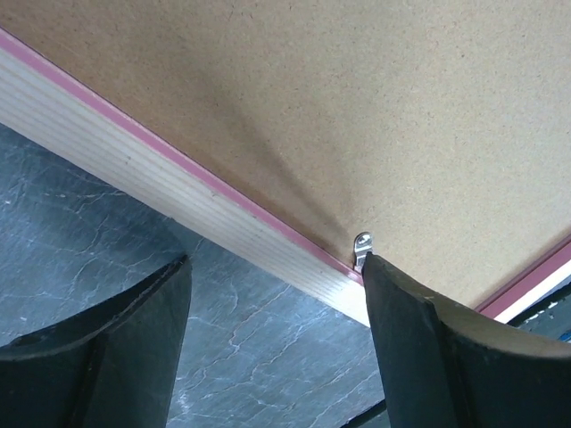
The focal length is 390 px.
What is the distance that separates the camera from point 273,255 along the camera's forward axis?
14.0 centimetres

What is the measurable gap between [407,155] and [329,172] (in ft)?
0.100

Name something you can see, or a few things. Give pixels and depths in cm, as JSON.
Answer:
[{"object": "brown backing board", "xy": [389, 107], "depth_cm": 12.7}, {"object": "small metal clip", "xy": [361, 242], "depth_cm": 16.1}, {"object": "grey table", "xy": [32, 259], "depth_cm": 12.9}]

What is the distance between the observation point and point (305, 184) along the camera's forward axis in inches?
5.31

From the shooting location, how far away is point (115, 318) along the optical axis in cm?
8.6

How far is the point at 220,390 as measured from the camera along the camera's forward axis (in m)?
0.208

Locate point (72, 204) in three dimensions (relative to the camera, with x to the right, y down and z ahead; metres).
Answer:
(-0.068, -0.003, 0.123)

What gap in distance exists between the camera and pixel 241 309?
0.176 m

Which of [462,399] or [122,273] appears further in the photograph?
[122,273]

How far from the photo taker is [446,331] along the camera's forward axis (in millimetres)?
78

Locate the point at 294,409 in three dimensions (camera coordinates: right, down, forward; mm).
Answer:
(6, 125, 246)

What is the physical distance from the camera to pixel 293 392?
0.233 metres

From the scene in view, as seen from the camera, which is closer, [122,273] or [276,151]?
[276,151]

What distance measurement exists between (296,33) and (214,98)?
2.9 cm

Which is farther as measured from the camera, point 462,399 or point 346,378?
point 346,378

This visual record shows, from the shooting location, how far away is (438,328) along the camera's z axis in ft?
0.266

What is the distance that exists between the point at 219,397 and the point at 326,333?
69mm

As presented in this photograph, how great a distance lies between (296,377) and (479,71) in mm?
182
